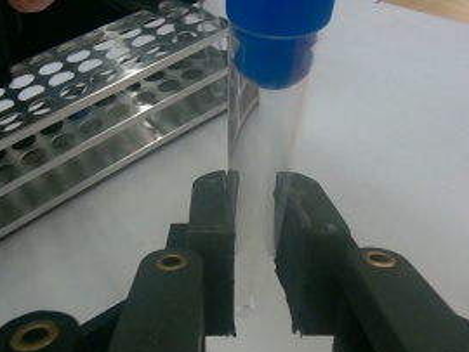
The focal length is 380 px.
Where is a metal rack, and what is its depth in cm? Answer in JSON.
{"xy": [110, 94], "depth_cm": 25.7}
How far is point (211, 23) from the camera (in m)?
0.292
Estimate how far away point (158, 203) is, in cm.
27.6
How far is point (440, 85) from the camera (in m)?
0.320
